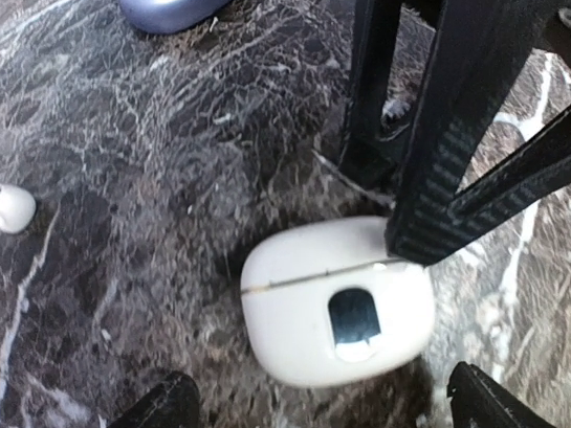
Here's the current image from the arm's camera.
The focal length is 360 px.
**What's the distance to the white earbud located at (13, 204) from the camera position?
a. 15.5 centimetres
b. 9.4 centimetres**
b

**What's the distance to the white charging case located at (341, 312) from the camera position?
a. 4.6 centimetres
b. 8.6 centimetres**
b

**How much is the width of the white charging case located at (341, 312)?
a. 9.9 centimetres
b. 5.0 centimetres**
b

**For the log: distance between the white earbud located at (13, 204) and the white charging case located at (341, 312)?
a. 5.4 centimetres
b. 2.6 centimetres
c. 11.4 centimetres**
c

